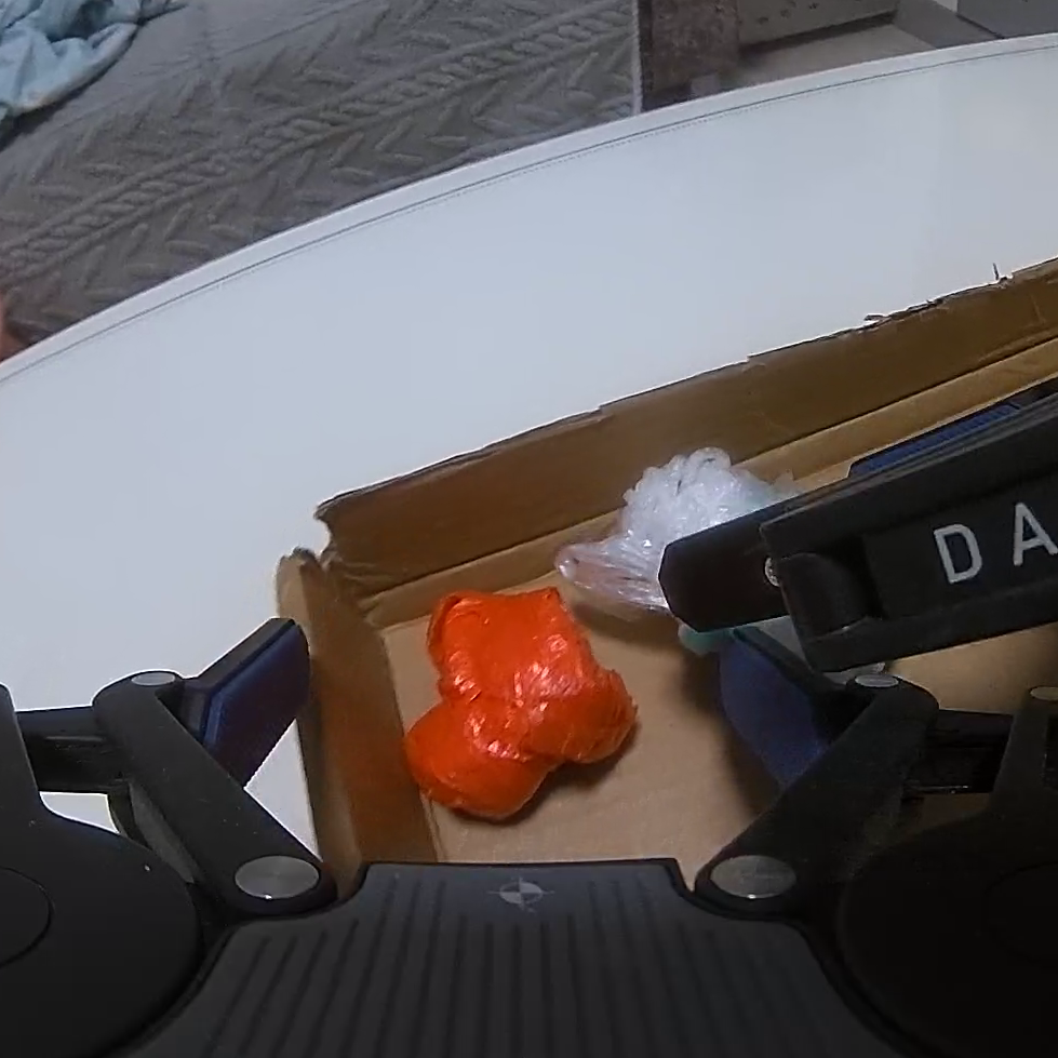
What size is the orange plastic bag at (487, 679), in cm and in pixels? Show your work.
Actual size ≈ 4.7 cm
Edge pixels: (440, 601), (545, 774)
Size in the image = √((545 - 440)² + (774 - 601)²) = 202 px
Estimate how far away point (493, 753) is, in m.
0.17
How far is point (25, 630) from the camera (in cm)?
24.2
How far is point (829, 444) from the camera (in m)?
0.22
